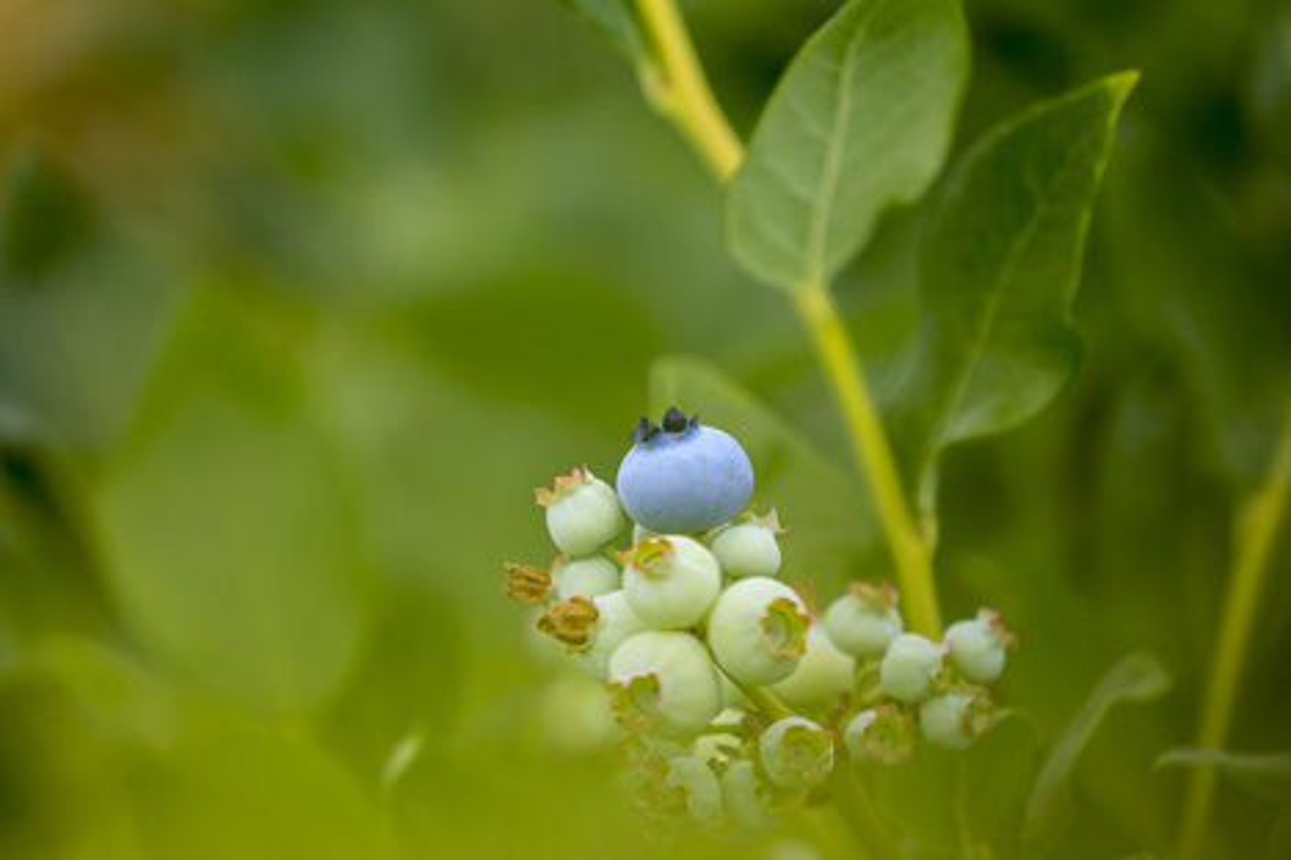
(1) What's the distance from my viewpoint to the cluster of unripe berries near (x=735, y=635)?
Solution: 21.9 centimetres
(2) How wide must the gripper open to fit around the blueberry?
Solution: 1.3 centimetres
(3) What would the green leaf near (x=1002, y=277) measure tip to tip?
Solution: 5.4 centimetres
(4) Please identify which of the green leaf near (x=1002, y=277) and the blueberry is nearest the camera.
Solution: the blueberry
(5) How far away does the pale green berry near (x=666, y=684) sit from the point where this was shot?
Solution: 21.8 centimetres
